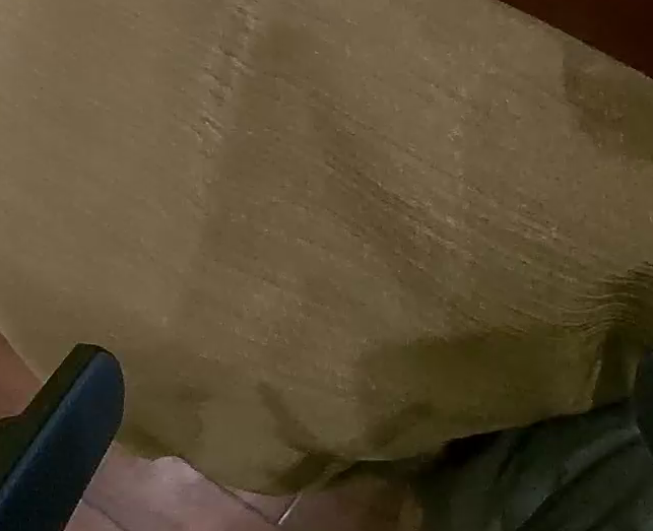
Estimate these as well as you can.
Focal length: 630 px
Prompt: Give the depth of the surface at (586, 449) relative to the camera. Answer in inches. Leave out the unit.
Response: 8.6

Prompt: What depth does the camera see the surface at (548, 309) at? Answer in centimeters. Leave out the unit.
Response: 15.8

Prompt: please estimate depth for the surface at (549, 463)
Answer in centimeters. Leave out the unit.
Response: 22.7

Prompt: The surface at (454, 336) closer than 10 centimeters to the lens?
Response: no

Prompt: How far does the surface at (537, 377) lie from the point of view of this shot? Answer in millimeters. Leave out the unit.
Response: 179

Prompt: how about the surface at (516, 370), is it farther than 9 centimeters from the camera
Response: yes

